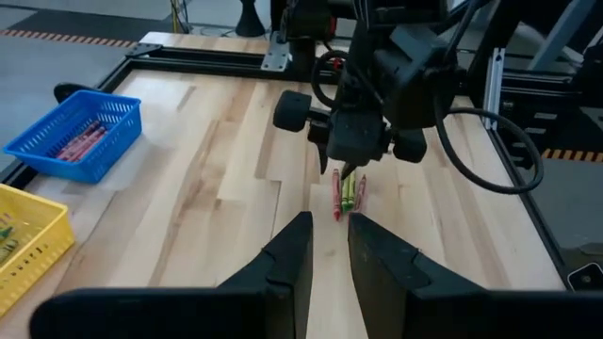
> How far into the scene is point [468, 91], counting from the camera? Tell me briefly.
About 63.4 cm from the camera.
> How far into the scene is point [384, 58], counting from the camera? Tell me briefly.
About 26.7 cm from the camera.
> How far into the scene is point [552, 268], counting from the camera? Tell me briefly.
About 38.0 cm from the camera.
> How far into the scene is point [40, 35], counting from the camera? Tell me briefly.
About 252.4 cm from the camera.
> How far into the scene is point [113, 50], counting from the camera? Tell me briefly.
About 241.3 cm from the camera.
> How far into the scene is point [369, 96], counting from the camera? Tell me briefly.
About 32.0 cm from the camera.
> Along the viewing direction, how far away is point [343, 322]? Tell me briefly.
Close to 32.7 cm.
